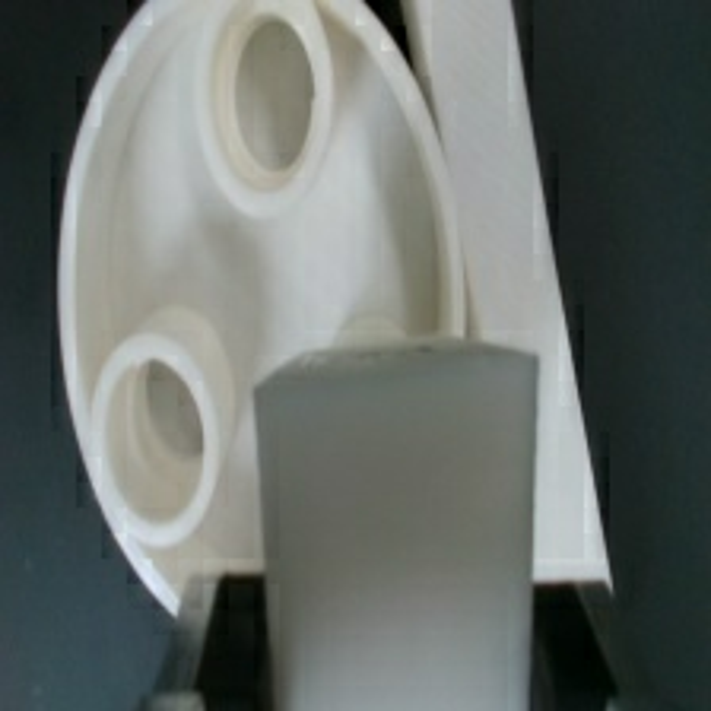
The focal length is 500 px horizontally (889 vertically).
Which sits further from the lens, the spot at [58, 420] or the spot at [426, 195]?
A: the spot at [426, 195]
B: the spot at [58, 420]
B: the spot at [58, 420]

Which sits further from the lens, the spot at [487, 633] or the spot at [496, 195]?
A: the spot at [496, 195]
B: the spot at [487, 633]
A: the spot at [496, 195]

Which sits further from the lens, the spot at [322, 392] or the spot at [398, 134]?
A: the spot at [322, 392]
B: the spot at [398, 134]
B: the spot at [398, 134]

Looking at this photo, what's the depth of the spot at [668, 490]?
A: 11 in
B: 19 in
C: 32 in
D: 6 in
D: 6 in

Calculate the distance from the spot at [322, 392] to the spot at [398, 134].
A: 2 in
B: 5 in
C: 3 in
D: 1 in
C: 3 in

